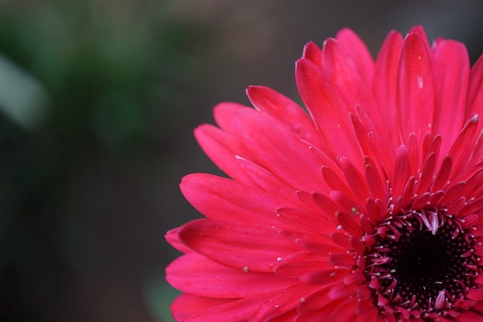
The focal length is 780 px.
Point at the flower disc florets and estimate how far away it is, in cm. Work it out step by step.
Location: (420, 264)
Opposite edges: (369, 283), (473, 243)
Size in the image = √((473 - 369)² + (283 - 243)²) = 111 px
True size ≈ 2.2 cm
Distance = focal length × true size / size in the image = 780 × 2.2 / 111 = 15.5 cm
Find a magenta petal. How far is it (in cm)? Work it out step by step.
Location: (225, 278)
Opposite edges: (166, 272), (296, 283)
Size in the image = √((296 - 166)² + (283 - 272)²) = 130 px
True size ≈ 2.4 cm
Distance = focal length × true size / size in the image = 780 × 2.4 / 130 = 14.4 cm
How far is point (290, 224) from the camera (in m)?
0.144
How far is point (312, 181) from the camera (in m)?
0.146
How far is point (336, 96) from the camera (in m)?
0.148
